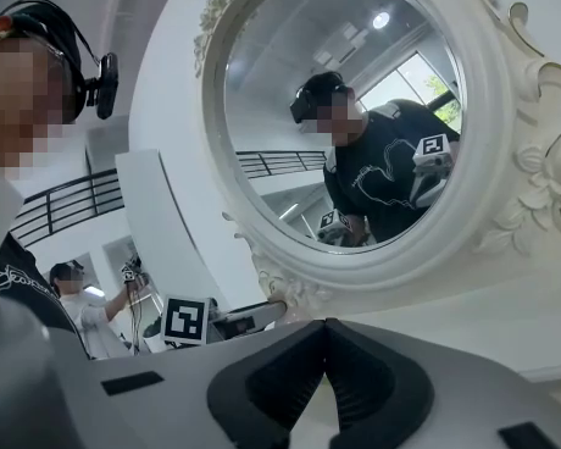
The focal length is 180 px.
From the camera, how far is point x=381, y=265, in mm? 211
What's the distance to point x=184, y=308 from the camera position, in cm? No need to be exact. 25
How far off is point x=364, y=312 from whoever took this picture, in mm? 273
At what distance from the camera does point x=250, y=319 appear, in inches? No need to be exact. 11
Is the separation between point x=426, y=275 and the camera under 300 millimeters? yes
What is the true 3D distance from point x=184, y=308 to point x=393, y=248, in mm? 296
